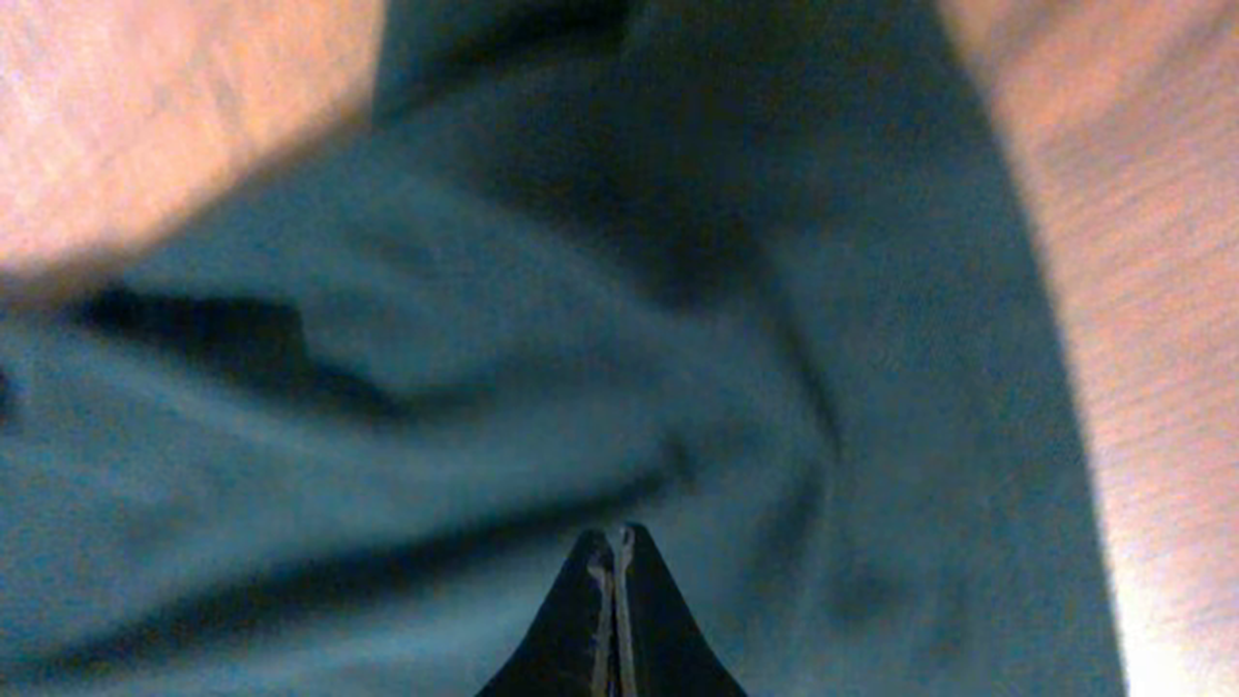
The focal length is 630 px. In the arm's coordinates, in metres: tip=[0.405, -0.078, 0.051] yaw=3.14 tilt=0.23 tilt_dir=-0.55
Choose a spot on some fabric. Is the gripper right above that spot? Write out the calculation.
Fabric: pixel (643, 297)
Spot straight below the gripper: (664, 412)
Gap right in the image ≈ -0.005 m
Gap up in the image ≈ 0.028 m
Image right, in the arm's axes = (cos(yaw), sin(yaw)) = (cos(3.14), sin(3.14)) = (-1.000, 0.002)
Image up, in the arm's axes = (-sin(yaw), cos(yaw)) = (-0.002, -1.000)
Move = gap right · image right + gap up · image up = -0.005 · (-1.000, 0.002) + 0.028 · (-0.002, -1.000) = (0.005, -0.028) m
Target = tip + move = (0.405, -0.078) + (0.005, -0.028) = (0.410, -0.106) m
Distance to move = √(0.005² + (-0.028)²) = 0.028 m
Lined up (within 0.02 m)? 0.028 ≥ 0.02, so no
